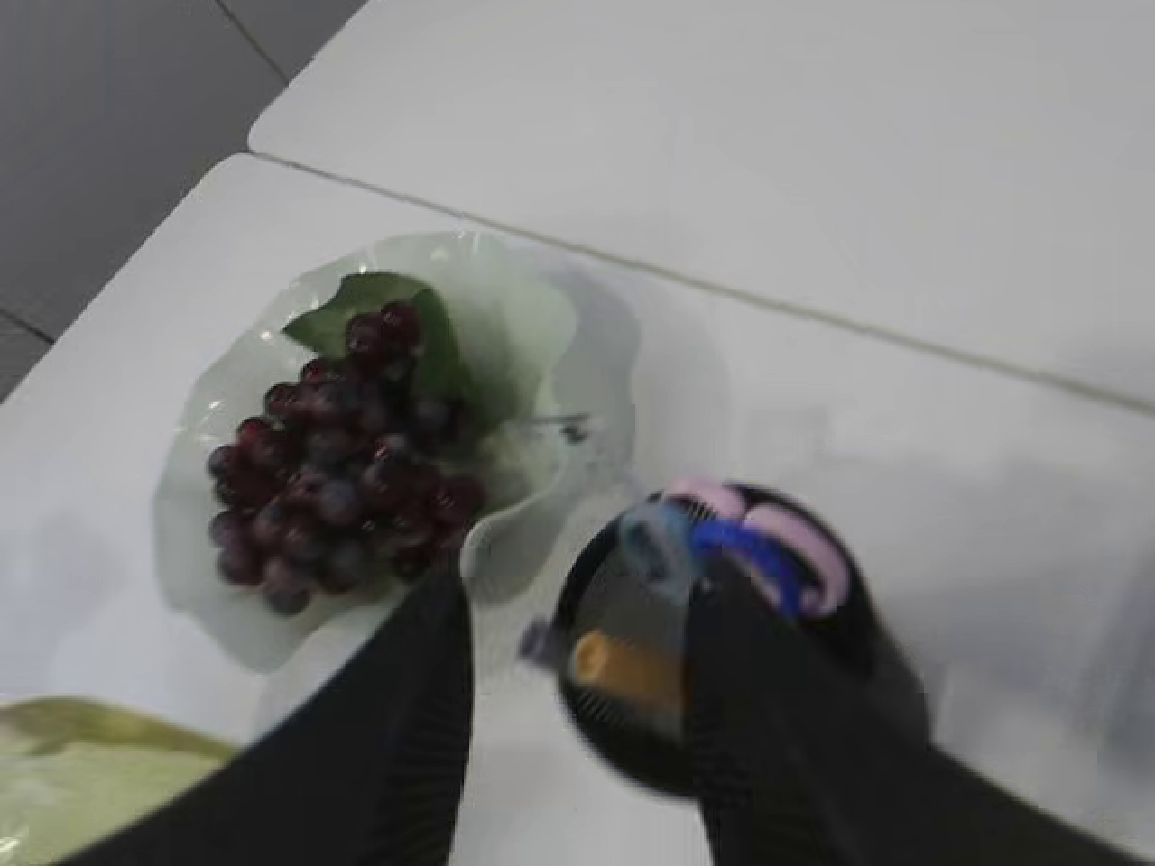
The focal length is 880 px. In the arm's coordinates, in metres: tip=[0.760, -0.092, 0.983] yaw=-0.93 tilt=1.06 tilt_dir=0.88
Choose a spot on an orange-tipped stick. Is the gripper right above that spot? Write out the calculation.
Orange-tipped stick: pixel (623, 666)
Going straight down, the gripper lands at: (817, 809)
Error right in the image ≈ -0.023 m
Error up in the image ≈ 0.016 m
Image right, in the arm's axes = (cos(yaw), sin(yaw)) = (cos(-0.93), sin(-0.93)) = (0.598, -0.802)
Image up, in the arm's axes = (-sin(yaw), cos(yaw)) = (0.802, 0.598)
Move = error right * image right + error up * image up = -0.023 * (0.598, -0.802) + 0.016 * (0.802, 0.598) = (-0.001, 0.028) m
Target = tip + move = (0.760, -0.092) + (-0.001, 0.028) = (0.759, -0.064) m
Length of the move = sqrt((-0.001)^2 + 0.028^2) = 0.028 m
Lined up (within 0.02 m)? 0.028 >= 0.02, so no
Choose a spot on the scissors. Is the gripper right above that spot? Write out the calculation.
Scissors: pixel (758, 543)
Going straight down, the gripper lands at: (817, 809)
Error right in the image ≈ 0.013 m (as if seen from straight overhead; perspective puts the point's pixel left of the landing spot)
Error up in the image ≈ 0.039 m
Image right, in the arm's axes = (cos(yaw), sin(yaw)) = (cos(-0.93), sin(-0.93)) = (0.598, -0.802)
Image up, in the arm's axes = (-sin(yaw), cos(yaw)) = (0.802, 0.598)
Move = error right * image right + error up * image up = 0.013 * (0.598, -0.802) + 0.039 * (0.802, 0.598) = (0.039, 0.013) m
Target = tip + move = (0.760, -0.092) + (0.039, 0.013) = (0.799, -0.079) m
Length of the move = sqrt(0.039^2 + 0.013^2) = 0.041 m
Lined up (within 0.02 m)? 0.041 >= 0.02, so no
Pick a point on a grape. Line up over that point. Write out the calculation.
Grape: pixel (345, 477)
Going straight down, the gripper lands at: (817, 809)
Error right in the image ≈ -0.159 m
Error up in the image ≈ 0.128 m
Image right, in the arm's axes = (cos(yaw), sin(yaw)) = (cos(-0.93), sin(-0.93)) = (0.598, -0.802)
Image up, in the arm's axes = (-sin(yaw), cos(yaw)) = (0.802, 0.598)
Move = error right * image right + error up * image up = -0.159 * (0.598, -0.802) + 0.128 * (0.802, 0.598) = (0.008, 0.204) m
Target = tip + move = (0.760, -0.092) + (0.008, 0.204) = (0.768, 0.112) m
Length of the move = sqrt(0.008^2 + 0.204^2) = 0.204 m
Lined up already (within 0.02 m)? 0.204 >= 0.02, so no
